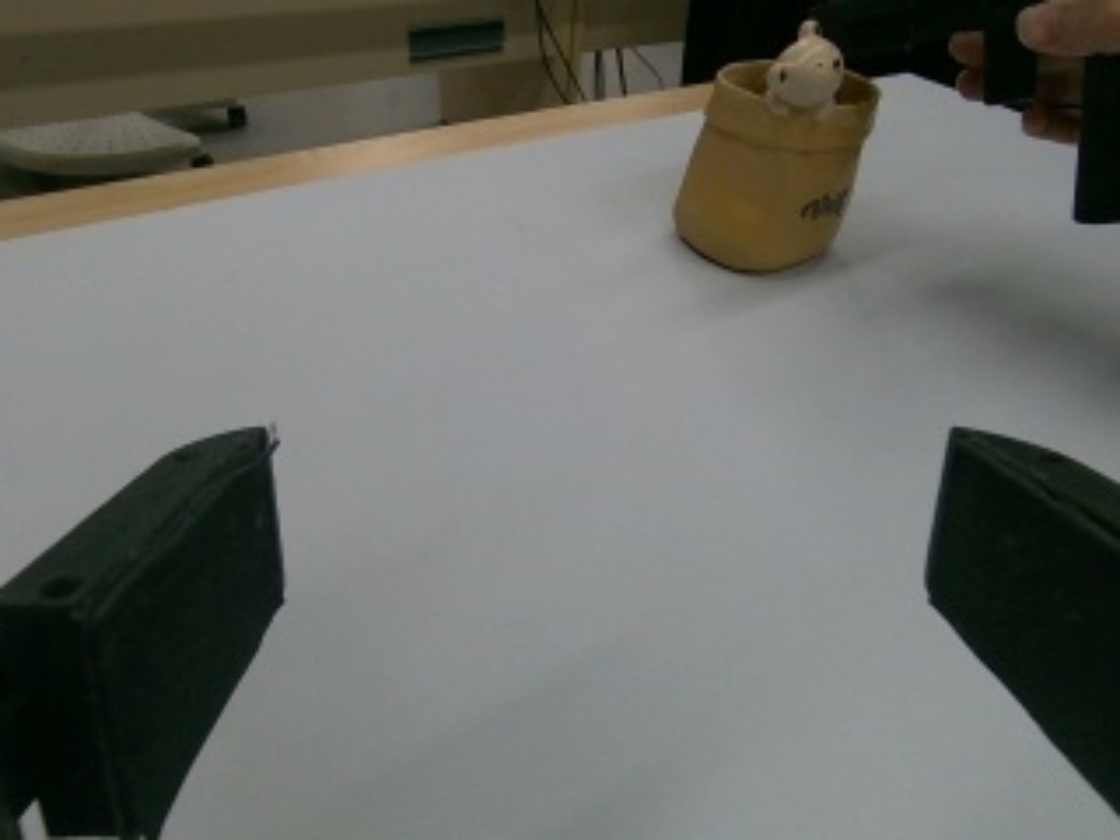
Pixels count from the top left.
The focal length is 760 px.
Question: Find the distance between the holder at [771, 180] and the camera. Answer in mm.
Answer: approx. 332mm

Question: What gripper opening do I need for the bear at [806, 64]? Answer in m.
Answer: approx. 0.028m

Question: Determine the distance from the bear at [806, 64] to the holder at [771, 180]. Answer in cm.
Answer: approx. 5.0cm

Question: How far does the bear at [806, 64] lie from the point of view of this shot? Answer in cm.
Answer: approx. 29.6cm

